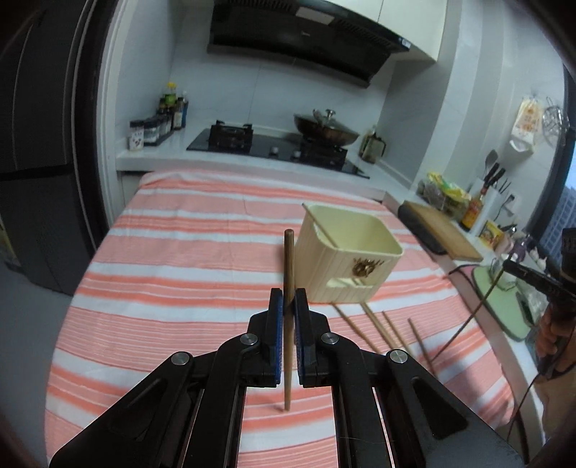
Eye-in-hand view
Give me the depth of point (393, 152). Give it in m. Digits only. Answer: 1.072
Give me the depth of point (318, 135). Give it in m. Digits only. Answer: 0.860
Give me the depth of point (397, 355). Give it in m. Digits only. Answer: 0.060
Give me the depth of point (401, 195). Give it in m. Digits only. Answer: 0.842
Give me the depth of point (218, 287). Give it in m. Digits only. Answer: 0.346
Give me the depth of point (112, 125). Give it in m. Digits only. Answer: 0.465
